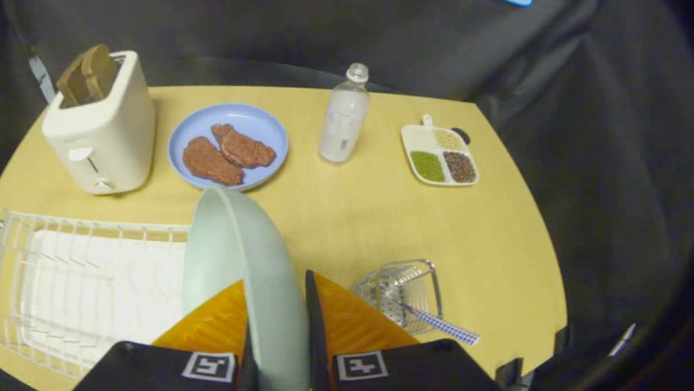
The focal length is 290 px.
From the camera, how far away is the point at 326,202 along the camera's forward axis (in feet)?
1.45

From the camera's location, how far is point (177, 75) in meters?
0.62

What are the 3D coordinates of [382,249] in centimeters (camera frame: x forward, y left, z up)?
(42.2, -5.3, -9.1)

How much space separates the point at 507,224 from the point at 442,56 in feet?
1.59

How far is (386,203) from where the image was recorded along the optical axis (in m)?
0.47

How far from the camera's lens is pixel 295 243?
393 millimetres

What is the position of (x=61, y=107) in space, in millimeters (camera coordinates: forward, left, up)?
(228, 369, 123)

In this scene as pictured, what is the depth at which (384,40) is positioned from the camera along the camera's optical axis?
0.61m

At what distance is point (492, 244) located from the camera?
1.569 ft

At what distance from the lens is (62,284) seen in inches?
9.54

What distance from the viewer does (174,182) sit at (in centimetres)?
38.8

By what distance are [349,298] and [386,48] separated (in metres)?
0.69

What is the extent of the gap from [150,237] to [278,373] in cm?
35.1

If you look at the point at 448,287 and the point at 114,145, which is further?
the point at 448,287

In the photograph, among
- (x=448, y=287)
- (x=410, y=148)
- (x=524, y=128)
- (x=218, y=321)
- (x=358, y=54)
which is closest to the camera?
(x=218, y=321)

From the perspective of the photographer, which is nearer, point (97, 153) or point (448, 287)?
point (97, 153)

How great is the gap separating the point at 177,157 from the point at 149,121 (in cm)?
9.2

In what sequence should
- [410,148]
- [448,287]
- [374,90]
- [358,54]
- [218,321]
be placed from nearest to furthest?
1. [218,321]
2. [448,287]
3. [410,148]
4. [358,54]
5. [374,90]

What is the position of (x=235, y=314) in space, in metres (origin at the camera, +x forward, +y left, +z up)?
(0.101, 0.041, -0.056)

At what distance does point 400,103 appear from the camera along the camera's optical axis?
0.63 m

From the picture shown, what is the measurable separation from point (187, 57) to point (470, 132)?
2.405 feet

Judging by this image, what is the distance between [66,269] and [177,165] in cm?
26.3
